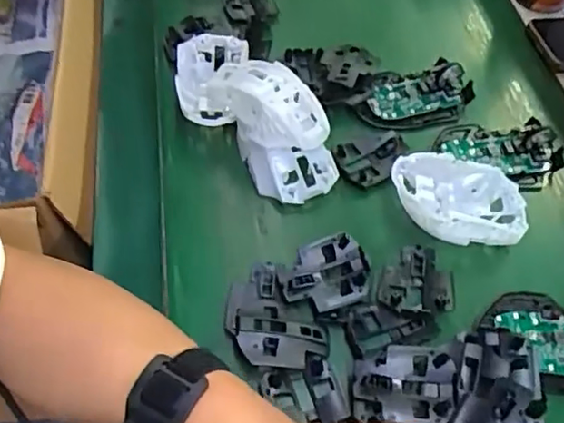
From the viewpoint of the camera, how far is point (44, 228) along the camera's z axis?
1.590ft

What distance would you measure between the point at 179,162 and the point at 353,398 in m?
0.267

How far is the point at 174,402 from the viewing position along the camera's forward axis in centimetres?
31.9

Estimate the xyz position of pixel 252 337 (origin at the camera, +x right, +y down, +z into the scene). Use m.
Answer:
(-0.021, 0.086, 0.409)

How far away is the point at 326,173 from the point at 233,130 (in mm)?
100

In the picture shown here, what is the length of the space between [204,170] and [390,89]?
7.61 inches

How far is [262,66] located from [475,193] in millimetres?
212

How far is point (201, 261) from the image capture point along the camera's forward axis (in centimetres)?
49.0

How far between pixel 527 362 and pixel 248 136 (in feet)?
0.900

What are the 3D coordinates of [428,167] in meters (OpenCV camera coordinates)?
(0.120, -0.036, 0.497)

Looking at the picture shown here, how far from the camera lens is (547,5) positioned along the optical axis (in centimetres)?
66.8

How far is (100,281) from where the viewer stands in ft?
1.268

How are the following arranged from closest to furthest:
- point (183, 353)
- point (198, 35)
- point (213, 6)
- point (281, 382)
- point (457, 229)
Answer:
1. point (183, 353)
2. point (281, 382)
3. point (457, 229)
4. point (198, 35)
5. point (213, 6)

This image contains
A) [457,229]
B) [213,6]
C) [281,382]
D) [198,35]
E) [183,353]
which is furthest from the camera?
[213,6]

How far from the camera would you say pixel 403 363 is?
407 mm

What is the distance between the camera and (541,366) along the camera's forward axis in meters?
0.425

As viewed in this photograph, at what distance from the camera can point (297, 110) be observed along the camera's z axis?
505mm

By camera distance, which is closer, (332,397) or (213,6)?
(332,397)

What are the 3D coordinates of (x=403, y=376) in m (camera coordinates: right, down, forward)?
(0.081, 0.110, 0.404)

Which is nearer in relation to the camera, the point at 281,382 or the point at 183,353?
the point at 183,353

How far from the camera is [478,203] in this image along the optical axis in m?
0.508

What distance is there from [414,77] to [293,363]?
0.322 m

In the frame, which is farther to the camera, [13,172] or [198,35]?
[198,35]
